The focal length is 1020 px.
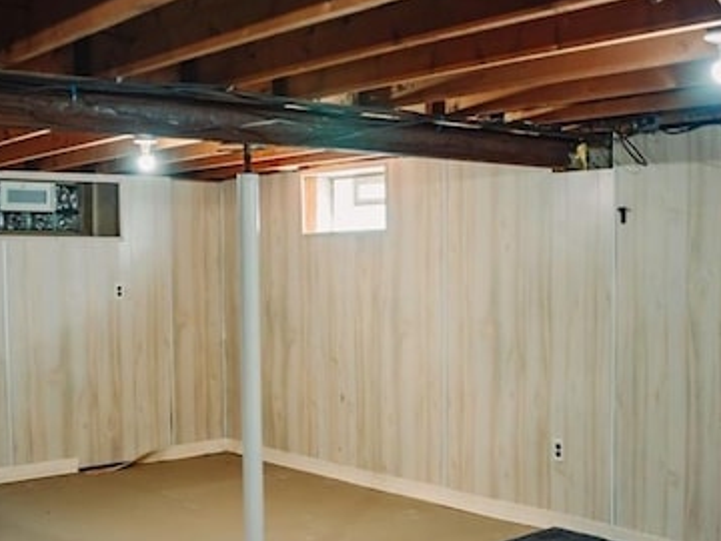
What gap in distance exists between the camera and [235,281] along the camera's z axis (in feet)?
26.0

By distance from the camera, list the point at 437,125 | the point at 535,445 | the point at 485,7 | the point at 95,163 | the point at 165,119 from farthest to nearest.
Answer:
the point at 95,163
the point at 535,445
the point at 437,125
the point at 165,119
the point at 485,7

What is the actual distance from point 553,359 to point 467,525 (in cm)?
103

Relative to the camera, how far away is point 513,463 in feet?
18.5

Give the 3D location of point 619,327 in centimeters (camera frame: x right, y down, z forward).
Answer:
(131, 29, 510)

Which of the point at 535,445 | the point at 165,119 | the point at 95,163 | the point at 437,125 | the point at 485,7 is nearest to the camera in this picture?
the point at 485,7

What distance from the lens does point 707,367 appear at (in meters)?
4.75

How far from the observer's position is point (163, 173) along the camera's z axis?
7.54 metres

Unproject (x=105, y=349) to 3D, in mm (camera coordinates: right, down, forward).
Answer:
(-1816, 567, 7342)

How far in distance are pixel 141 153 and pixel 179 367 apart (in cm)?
221

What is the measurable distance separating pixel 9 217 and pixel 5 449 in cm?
158

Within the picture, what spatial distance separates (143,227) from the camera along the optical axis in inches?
296

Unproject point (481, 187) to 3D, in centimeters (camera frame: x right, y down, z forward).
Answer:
(69, -47, 578)

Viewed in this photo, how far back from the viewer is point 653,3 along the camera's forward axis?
2.98m

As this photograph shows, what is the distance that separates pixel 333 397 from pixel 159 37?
386 centimetres

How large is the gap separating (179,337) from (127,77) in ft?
14.1

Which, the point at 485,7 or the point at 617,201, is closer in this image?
the point at 485,7

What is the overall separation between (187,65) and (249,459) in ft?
5.39

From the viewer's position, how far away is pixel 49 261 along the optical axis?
713 centimetres

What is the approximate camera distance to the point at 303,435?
7.07 meters

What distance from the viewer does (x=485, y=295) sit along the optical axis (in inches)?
227

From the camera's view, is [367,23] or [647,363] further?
[647,363]

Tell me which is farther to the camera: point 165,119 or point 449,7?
point 165,119
